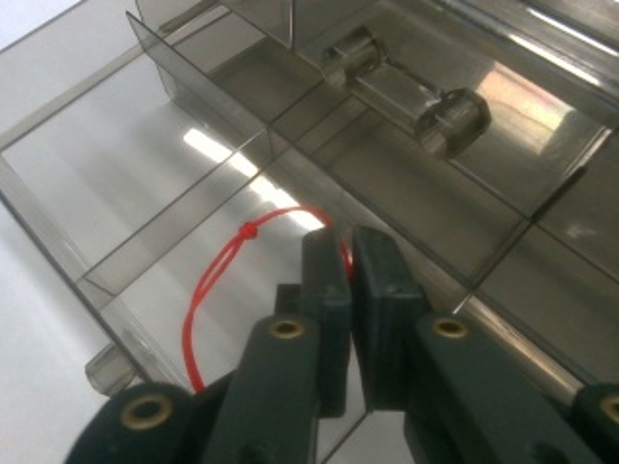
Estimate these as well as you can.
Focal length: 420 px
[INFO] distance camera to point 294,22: 0.101 metres
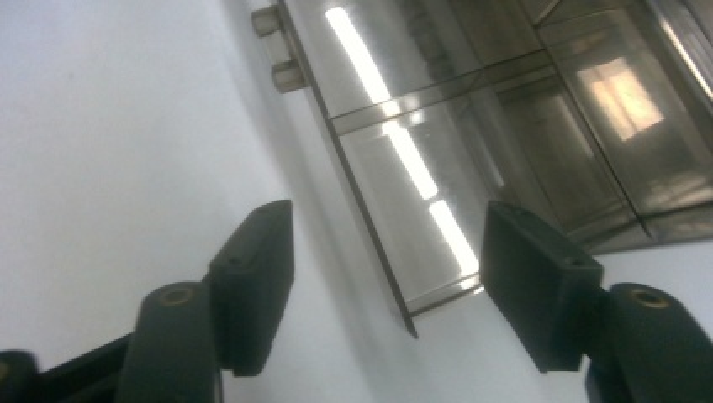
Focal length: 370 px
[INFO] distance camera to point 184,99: 0.177 metres
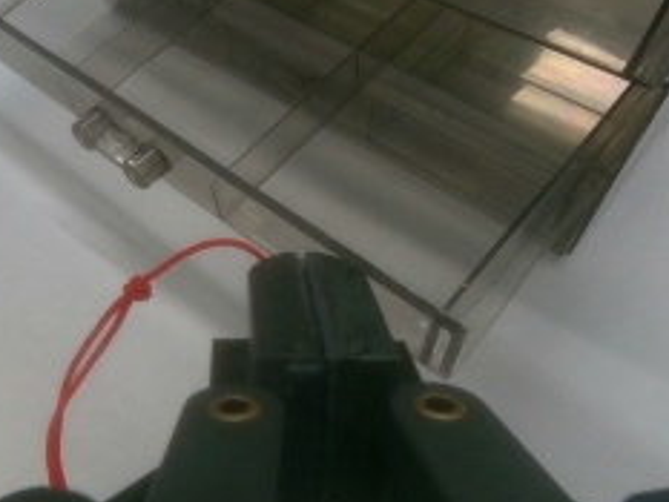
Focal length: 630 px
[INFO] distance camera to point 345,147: 0.248 metres
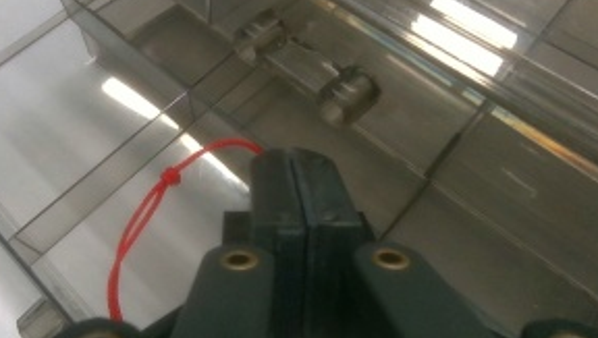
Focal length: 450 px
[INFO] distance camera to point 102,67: 0.202 metres
